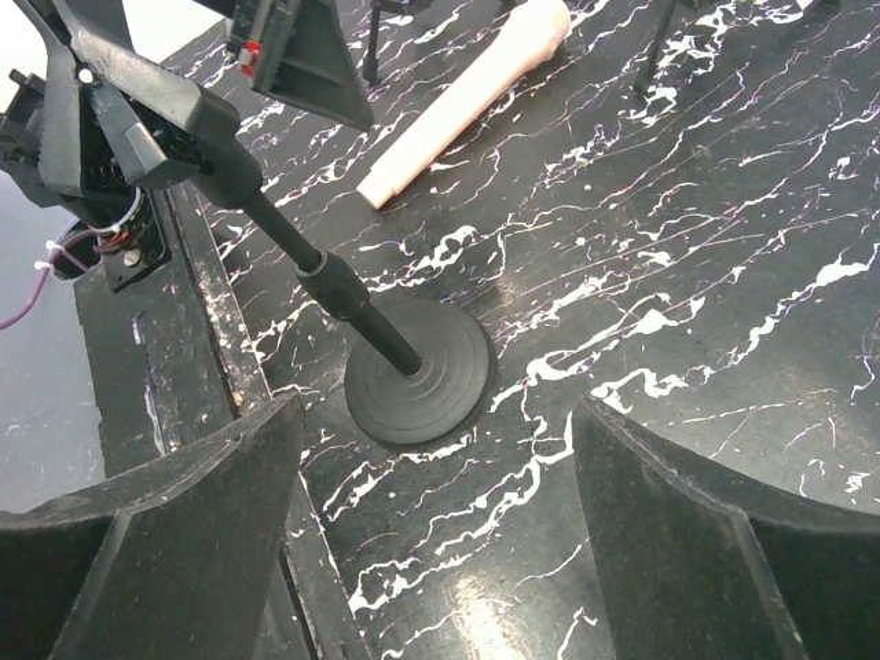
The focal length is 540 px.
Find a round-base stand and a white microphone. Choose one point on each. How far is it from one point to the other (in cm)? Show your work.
Round-base stand: pixel (407, 413), depth ≈ 35.5 cm
White microphone: pixel (532, 33), depth ≈ 44.1 cm
Difference in the image plane ≈ 31.5 cm
Depth difference = 44.1 − 35.5 = 8.6 cm
Total distance = √(difference in the image plane² + depth difference²) = √(31.5² + 8.6²) = 32.7 cm
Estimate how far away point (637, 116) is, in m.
0.418
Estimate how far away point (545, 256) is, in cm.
39.0
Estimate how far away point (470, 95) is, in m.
0.444
